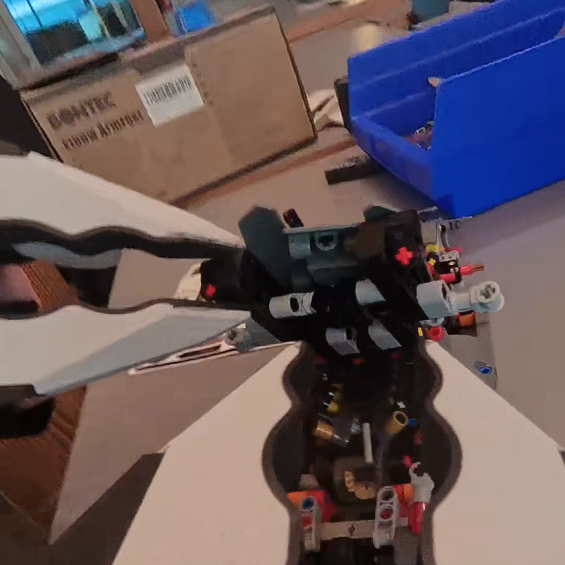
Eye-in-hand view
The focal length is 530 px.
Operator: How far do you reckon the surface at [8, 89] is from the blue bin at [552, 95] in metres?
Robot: The vector from the surface at [8, 89] to the blue bin at [552, 95] has a length of 1.182 metres.
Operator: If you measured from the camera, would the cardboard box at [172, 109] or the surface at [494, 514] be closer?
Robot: Of the cardboard box at [172, 109] and the surface at [494, 514], nearest the camera position is the surface at [494, 514].
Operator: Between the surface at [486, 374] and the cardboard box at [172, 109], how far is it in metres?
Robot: The surface at [486, 374] lies at a distance from the cardboard box at [172, 109] of about 0.510 metres.
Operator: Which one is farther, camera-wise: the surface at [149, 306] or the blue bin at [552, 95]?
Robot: Between the surface at [149, 306] and the blue bin at [552, 95], the one lying at greater depth is the blue bin at [552, 95].
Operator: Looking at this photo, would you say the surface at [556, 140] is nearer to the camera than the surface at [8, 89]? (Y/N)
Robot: Y
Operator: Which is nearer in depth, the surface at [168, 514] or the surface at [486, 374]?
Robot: Of the surface at [168, 514] and the surface at [486, 374], the lower depth value goes to the surface at [168, 514].
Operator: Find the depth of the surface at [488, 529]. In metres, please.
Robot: The surface at [488, 529] sits 0.068 metres from the camera.
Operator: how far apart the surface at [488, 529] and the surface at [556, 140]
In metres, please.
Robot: A straight line from the surface at [488, 529] to the surface at [556, 140] would be 0.406 metres long.
